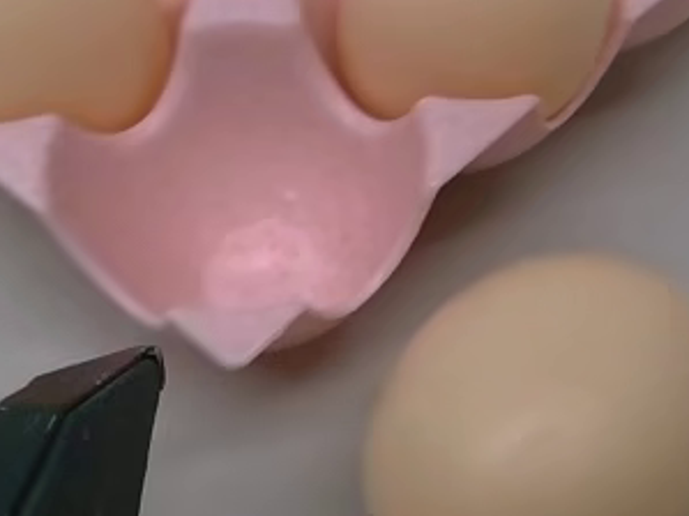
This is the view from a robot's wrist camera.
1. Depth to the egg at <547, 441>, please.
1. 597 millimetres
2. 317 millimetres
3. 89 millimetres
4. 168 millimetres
3
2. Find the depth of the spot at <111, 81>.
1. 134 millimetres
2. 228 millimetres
1
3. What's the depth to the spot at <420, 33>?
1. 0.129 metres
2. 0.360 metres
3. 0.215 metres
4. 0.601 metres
1
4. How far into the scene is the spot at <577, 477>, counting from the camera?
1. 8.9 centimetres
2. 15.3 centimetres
1
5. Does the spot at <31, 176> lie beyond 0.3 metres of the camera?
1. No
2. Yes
1
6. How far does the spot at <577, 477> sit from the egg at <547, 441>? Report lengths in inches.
0.2 inches
